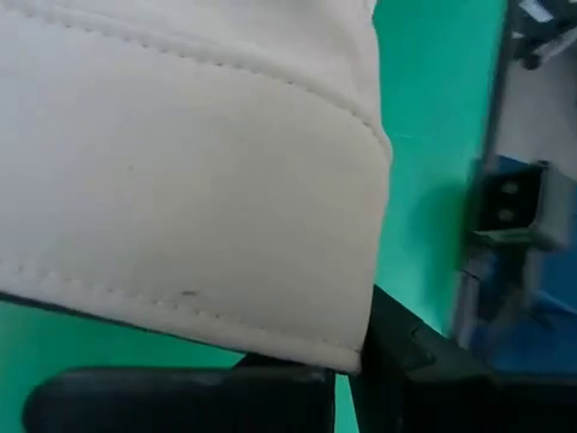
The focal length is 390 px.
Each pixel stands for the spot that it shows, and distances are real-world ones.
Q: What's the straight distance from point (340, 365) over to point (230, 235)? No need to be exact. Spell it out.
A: three centimetres
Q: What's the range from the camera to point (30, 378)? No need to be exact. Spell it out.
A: fifteen centimetres
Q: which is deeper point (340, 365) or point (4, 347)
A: point (4, 347)
